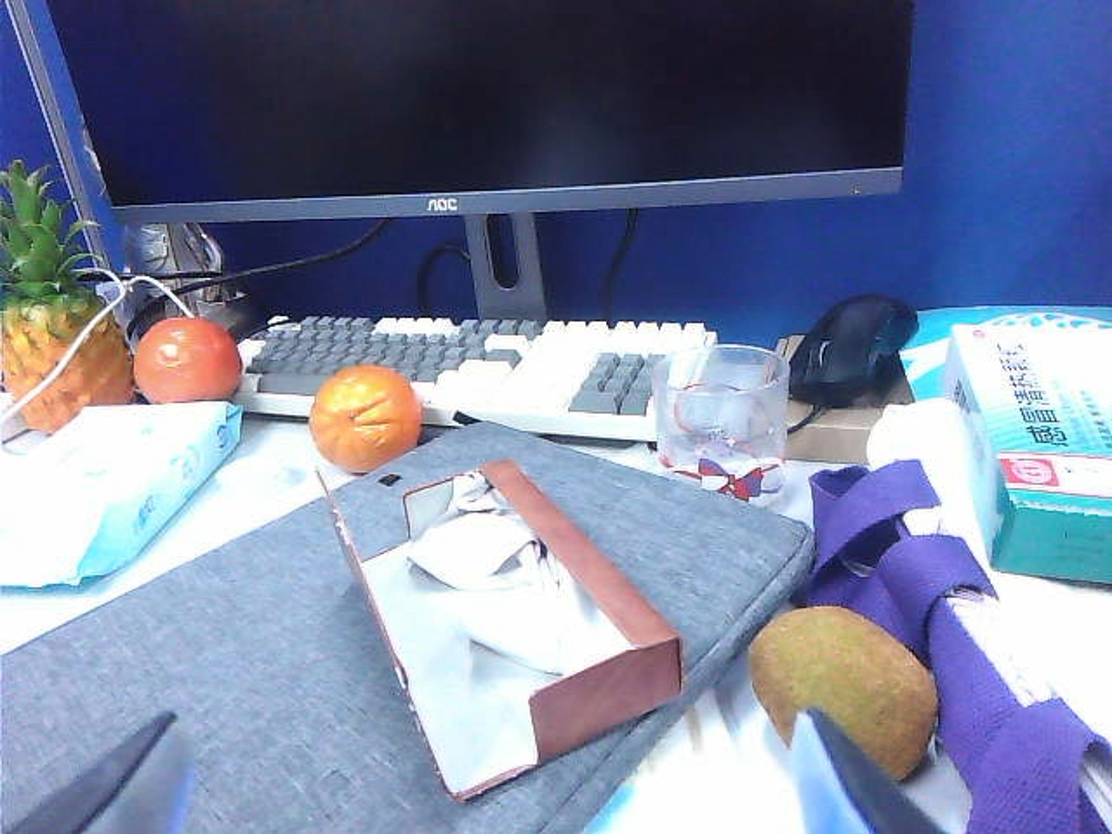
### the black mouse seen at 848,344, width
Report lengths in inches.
2.6 inches

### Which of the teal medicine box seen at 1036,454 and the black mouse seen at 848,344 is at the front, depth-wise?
the teal medicine box

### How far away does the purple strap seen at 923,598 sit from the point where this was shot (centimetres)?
30.6 centimetres

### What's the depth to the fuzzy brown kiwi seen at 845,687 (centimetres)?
28.2 centimetres

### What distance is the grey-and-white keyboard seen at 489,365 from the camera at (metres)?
0.629 metres

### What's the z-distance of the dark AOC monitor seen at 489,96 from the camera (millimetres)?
529 millimetres

